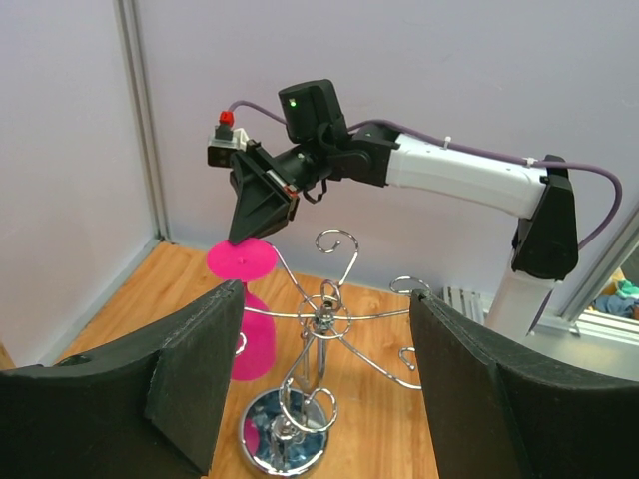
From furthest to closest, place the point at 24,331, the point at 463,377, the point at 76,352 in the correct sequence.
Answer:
the point at 76,352 > the point at 24,331 > the point at 463,377

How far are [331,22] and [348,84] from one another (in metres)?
0.106

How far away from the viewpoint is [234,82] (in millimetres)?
756

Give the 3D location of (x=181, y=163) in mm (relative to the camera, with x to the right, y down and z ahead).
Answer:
(-331, -183, 891)

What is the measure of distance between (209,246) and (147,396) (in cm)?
99.9

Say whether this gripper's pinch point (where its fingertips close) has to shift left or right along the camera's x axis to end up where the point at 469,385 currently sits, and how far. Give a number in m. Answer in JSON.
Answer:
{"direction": "right", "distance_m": 0.032}

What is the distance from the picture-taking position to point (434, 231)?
86.9cm

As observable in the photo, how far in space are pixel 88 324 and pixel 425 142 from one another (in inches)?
27.69

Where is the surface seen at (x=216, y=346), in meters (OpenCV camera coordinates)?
(-0.032, 0.031, 0.115)

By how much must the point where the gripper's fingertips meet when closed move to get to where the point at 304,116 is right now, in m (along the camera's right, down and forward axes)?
(-0.026, -0.173, 0.325)

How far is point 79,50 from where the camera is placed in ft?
2.080

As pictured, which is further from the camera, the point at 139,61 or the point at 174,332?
the point at 139,61

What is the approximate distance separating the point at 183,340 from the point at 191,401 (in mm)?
17

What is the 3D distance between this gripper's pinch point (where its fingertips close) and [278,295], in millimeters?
739

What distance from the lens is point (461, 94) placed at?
2.248 feet

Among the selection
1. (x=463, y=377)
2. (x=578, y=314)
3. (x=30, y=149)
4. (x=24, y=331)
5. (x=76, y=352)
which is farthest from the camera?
(x=578, y=314)

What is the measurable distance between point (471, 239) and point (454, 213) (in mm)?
79

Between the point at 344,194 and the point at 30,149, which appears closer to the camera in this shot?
the point at 30,149

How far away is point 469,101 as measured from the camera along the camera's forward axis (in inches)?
27.15

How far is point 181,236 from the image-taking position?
1.029 meters

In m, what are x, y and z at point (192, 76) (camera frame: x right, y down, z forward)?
(-0.264, -0.330, 0.766)

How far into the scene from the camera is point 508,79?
2.151 feet

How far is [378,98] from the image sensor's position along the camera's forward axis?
2.360ft

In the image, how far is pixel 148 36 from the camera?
0.735m

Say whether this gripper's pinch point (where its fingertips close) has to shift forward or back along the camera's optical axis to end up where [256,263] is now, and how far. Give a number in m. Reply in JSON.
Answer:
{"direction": "forward", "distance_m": 0.290}

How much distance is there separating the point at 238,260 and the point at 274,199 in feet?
0.276

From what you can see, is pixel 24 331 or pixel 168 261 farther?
pixel 168 261
